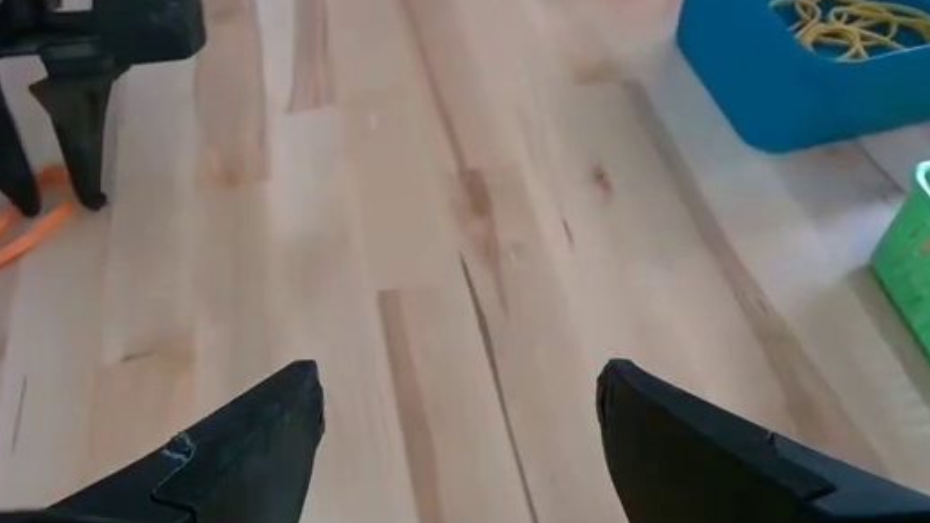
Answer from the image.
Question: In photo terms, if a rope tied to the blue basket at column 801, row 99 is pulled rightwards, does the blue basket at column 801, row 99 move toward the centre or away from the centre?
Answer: Away from the centre.

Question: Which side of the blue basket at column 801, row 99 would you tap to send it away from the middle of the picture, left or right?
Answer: Left.

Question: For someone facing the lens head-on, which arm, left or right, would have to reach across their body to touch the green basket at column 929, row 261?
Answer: Right.

